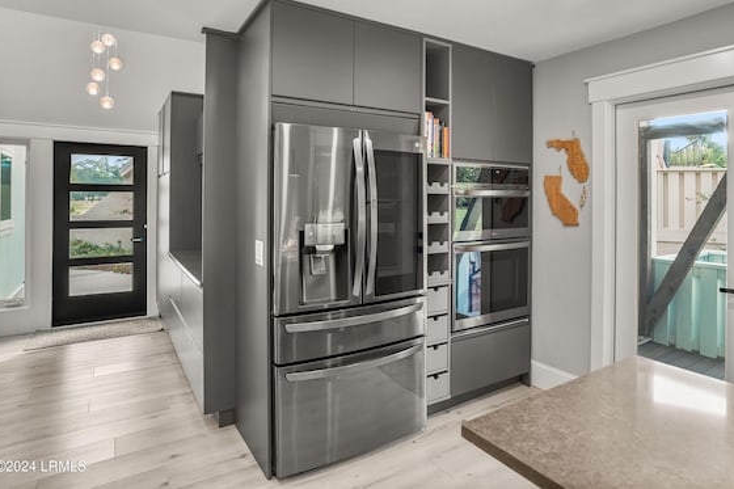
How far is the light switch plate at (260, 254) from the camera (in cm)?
242.0
